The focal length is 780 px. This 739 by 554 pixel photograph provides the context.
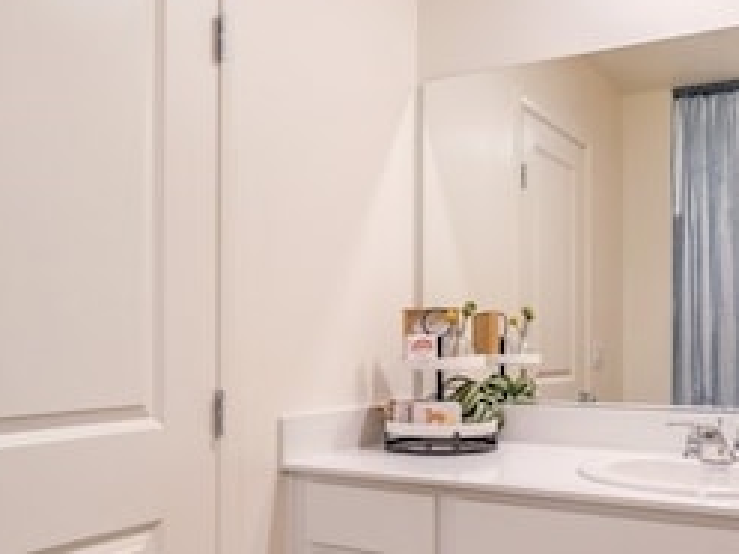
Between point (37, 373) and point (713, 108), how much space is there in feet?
5.40

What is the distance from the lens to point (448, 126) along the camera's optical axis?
2.38 m

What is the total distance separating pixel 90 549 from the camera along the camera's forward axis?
147 centimetres

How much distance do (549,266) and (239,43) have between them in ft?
3.34

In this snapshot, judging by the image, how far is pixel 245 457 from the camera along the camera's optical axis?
1.78 meters

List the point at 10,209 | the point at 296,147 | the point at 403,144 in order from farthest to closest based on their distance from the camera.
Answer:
the point at 403,144 > the point at 296,147 > the point at 10,209

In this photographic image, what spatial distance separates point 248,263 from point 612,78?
3.58 feet

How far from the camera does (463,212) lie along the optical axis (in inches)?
92.5

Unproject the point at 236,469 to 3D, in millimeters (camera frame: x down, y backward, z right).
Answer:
(426, -1750, -278)

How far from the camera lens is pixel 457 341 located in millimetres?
2124

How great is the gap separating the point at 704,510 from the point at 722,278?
0.79 metres

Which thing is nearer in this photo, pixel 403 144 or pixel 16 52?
pixel 16 52

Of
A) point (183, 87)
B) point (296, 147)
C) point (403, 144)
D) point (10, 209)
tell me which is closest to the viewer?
point (10, 209)

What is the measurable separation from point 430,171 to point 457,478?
106 centimetres

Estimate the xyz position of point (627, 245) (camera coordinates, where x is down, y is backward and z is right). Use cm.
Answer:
(-8, -206, 71)

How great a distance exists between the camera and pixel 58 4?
4.79 feet

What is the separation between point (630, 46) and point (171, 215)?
126cm

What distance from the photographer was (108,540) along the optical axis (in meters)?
1.50

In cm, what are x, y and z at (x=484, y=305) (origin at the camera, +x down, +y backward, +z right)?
(9, -229, 35)

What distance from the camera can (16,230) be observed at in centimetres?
138

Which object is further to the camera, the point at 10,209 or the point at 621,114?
the point at 621,114

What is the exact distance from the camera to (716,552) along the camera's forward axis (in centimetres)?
130
